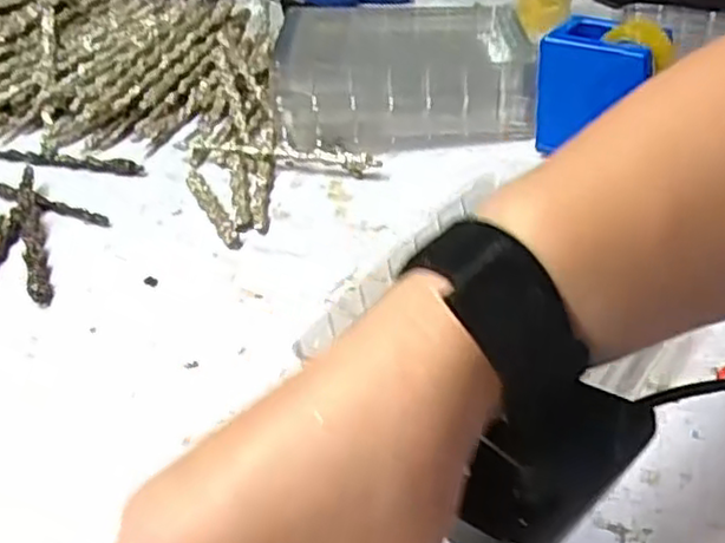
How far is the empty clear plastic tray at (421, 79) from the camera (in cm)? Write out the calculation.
Edges: (274, 83), (535, 78)
Physical span ~ 19.5 cm
Span in the image = sqrt((535 - 274)**2 + (83 - 78)**2) = 261 px
Focal length ~ 810 px
Distance from the camera = focal length * physical span / span in the image = 810 * 19.5 / 261 = 60.5 cm
